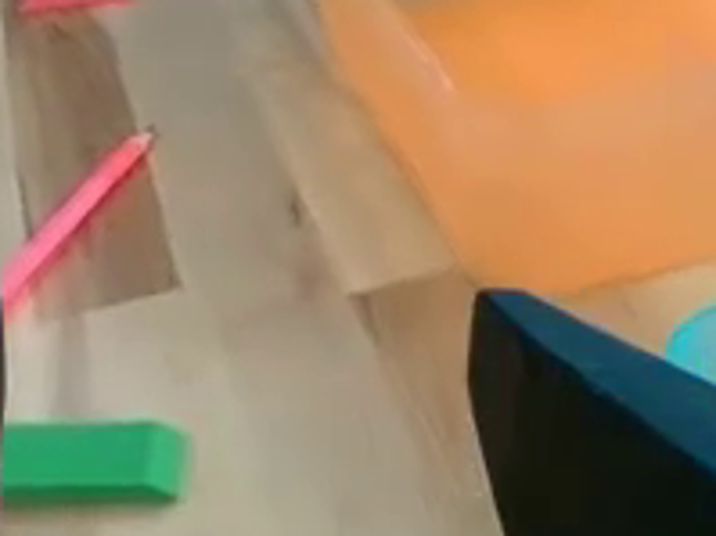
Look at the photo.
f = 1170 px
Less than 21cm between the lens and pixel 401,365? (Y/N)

N

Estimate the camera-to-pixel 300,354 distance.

31.8cm

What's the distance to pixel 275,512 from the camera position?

28.0cm

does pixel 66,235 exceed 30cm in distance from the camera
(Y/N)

Y

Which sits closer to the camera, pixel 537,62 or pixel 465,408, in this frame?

pixel 465,408

